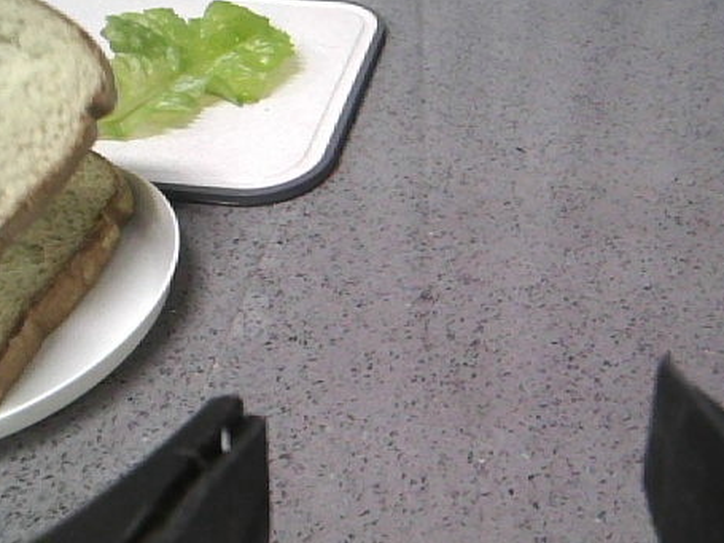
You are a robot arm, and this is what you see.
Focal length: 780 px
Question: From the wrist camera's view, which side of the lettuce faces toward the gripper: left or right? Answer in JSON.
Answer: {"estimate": "right"}

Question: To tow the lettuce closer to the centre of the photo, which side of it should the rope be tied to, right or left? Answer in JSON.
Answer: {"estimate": "right"}

